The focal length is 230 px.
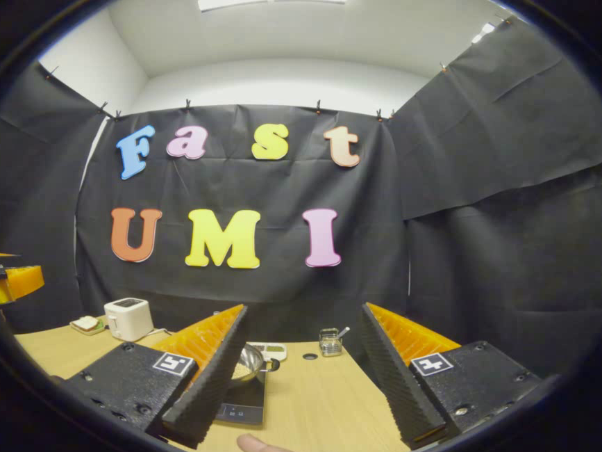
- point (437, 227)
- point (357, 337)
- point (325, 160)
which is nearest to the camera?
point (437, 227)

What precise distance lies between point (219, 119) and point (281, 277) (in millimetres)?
1104

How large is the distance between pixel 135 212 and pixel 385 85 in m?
2.594

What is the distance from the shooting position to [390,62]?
1.958 meters

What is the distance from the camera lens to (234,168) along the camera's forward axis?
3.651ft

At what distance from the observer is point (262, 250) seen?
104.3 centimetres

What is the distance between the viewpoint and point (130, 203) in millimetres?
946

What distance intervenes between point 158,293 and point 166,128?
1.078 m

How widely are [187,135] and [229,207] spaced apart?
1.963 feet

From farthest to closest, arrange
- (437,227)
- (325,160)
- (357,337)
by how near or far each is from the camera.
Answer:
1. (325,160)
2. (357,337)
3. (437,227)

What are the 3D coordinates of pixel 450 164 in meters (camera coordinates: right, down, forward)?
(0.611, -0.282, 0.734)

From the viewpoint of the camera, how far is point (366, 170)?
1.140m

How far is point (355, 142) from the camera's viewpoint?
1199 millimetres

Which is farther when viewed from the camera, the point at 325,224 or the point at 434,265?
the point at 325,224

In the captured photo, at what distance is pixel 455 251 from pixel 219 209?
1092mm

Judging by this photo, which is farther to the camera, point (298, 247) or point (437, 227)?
point (298, 247)

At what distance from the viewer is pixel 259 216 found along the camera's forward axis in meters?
1.078

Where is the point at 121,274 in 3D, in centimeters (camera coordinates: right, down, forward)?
(-94.5, 29.4, 86.3)

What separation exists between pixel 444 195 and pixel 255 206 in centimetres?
87.4

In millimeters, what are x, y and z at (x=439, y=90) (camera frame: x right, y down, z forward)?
(648, -709, 699)

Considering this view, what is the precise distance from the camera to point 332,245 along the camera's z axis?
3.476 ft

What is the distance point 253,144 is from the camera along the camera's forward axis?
115.3 centimetres

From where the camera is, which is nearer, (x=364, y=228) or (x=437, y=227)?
(x=437, y=227)
